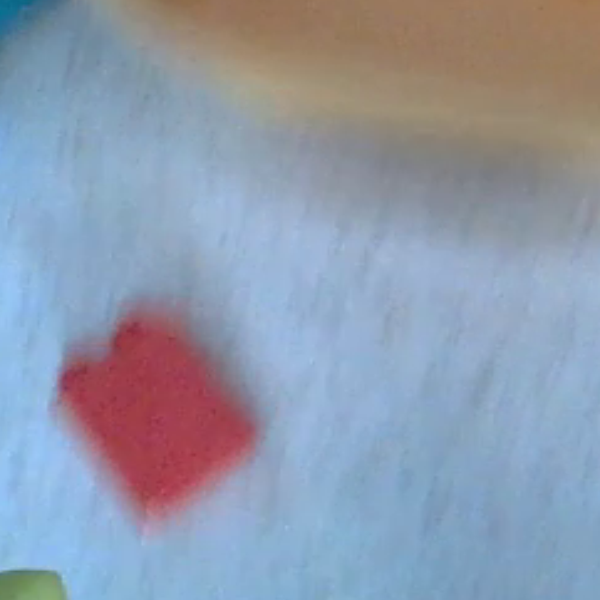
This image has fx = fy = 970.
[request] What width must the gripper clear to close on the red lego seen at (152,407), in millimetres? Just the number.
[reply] 31
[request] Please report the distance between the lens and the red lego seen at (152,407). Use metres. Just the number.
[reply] 0.221
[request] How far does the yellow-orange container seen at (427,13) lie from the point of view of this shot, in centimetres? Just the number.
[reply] 24.6
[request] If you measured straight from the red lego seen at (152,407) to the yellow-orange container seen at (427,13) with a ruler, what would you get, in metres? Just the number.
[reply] 0.118
